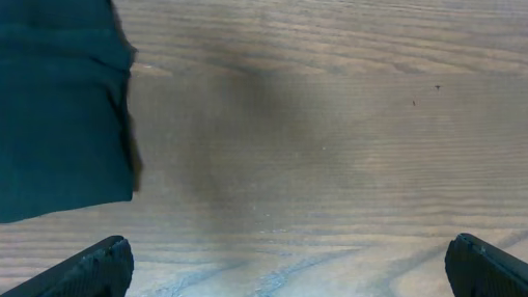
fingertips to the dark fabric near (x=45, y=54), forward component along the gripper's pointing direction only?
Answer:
Approx. 21.1cm.
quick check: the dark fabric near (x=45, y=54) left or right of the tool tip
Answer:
The answer is left.
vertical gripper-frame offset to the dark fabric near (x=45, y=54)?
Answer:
0.8cm up relative to the gripper axis.
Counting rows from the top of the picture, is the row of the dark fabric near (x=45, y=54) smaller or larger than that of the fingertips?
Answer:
The row number is smaller for the dark fabric near (x=45, y=54).
